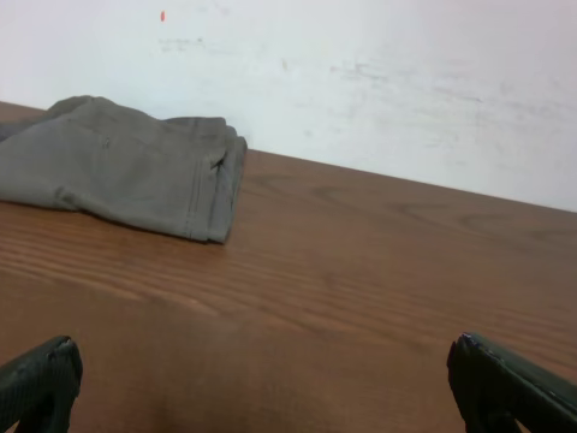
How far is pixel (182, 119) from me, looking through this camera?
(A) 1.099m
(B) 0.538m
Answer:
B
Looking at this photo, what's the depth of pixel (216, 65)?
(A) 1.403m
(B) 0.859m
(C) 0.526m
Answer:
C
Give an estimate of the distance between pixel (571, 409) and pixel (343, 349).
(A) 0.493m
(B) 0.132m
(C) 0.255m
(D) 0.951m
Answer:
C
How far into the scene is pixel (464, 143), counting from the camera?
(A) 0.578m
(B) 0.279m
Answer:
A
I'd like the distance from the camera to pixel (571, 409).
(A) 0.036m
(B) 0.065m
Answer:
B
